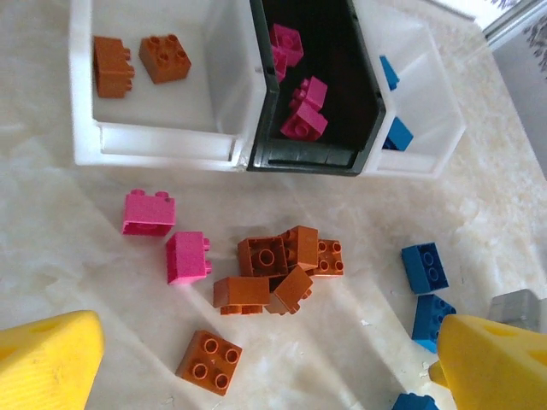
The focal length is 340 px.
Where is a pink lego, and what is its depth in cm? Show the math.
Pixel: (149, 215)
Opposite edges: (125, 211), (175, 214)
Apparent size = sqrt((175 - 125)^2 + (214 - 211)^2) = 50 px
True size ≈ 3.1 cm
Distance from the camera = focal length * true size / apparent size = 340 * 3.1 / 50 = 21.1 cm
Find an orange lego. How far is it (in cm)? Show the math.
Pixel: (208, 365)
Opposite edges: (186, 351), (233, 373)
Apparent size = sqrt((233 - 186)^2 + (373 - 351)^2) = 52 px
True size ≈ 3.5 cm
Distance from the camera = focal length * true size / apparent size = 340 * 3.5 / 52 = 22.9 cm
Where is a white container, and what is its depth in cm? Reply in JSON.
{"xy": [197, 121], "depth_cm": 29.5}
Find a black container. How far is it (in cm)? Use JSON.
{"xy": [327, 23], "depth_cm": 34.4}
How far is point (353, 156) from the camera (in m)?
0.313
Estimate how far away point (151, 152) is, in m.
0.230
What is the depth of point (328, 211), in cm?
33.2
